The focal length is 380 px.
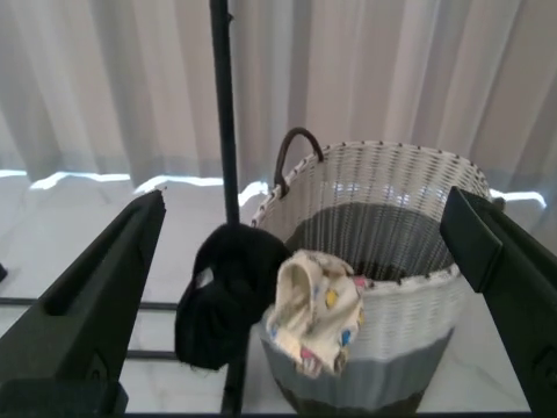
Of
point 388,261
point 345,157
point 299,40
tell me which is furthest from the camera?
point 299,40

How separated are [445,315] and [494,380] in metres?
0.48

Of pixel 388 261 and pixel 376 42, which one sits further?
pixel 376 42

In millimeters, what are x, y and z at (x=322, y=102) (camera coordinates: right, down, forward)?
(158, -383, 1356)

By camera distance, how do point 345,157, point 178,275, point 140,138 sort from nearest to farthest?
point 345,157
point 178,275
point 140,138

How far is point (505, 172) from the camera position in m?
1.48

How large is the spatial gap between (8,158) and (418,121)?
5.361 ft

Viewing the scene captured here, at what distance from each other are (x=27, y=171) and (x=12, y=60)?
405 millimetres

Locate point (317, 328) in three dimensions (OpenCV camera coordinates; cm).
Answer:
(4.1, 12.6, 39.7)

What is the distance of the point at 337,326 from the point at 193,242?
840mm

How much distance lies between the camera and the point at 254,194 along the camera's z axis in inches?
55.42

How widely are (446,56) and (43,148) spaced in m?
1.53

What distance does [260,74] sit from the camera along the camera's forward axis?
127.6 cm

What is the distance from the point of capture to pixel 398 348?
50.2 centimetres

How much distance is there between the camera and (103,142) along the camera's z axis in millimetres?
1500

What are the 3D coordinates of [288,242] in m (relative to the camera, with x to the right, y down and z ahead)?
(0.018, 0.061, 0.692)

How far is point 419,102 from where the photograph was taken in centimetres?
131.2

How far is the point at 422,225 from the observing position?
0.81 m

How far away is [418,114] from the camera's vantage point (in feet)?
4.40

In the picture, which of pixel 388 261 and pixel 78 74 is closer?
pixel 388 261

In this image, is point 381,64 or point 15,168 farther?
point 15,168

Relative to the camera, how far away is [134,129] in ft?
4.69

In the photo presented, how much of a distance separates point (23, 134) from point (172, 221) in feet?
2.48
